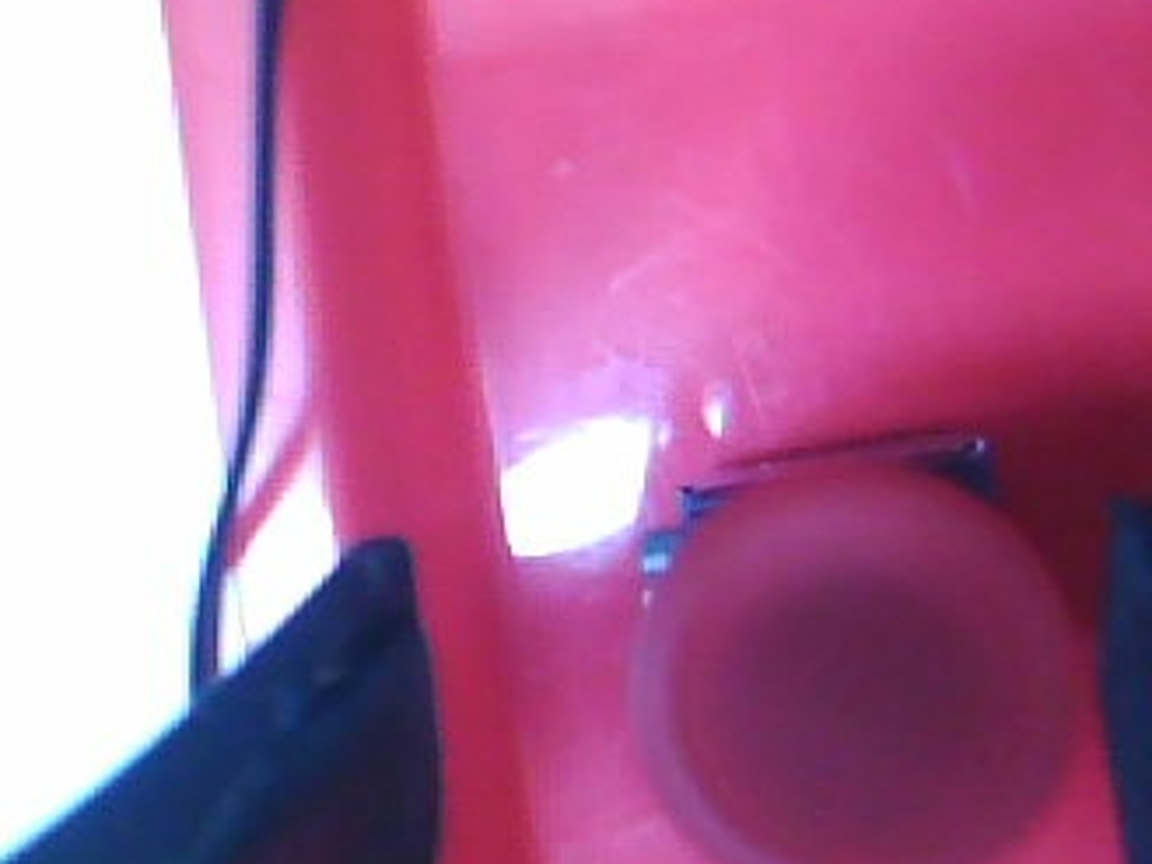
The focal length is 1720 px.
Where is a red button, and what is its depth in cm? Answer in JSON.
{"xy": [849, 666], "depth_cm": 14.3}
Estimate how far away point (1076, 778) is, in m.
0.217
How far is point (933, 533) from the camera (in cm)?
14.4
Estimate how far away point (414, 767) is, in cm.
10.6
